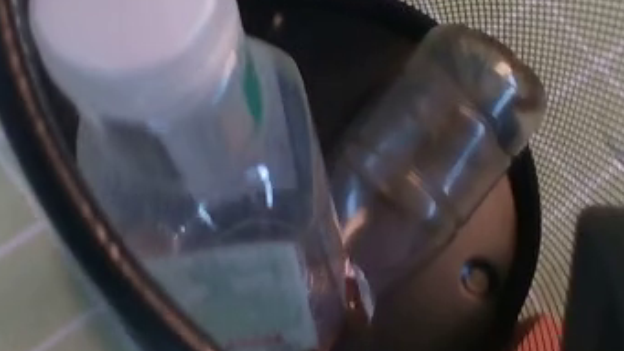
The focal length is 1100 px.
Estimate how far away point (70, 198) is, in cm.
17.6
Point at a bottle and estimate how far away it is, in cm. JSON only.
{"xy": [419, 161], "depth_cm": 40.6}
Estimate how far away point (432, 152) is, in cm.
40.6
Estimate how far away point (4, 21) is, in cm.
18.0
